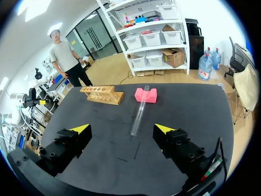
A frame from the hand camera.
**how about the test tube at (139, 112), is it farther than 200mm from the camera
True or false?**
True.

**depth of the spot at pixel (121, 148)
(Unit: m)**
0.251m.

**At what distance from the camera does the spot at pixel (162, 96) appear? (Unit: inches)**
12.9in.

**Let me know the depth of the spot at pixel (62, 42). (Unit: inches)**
36.0in.

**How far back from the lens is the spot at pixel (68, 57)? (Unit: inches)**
43.5in.

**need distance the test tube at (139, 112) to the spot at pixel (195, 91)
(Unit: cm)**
25.7cm.

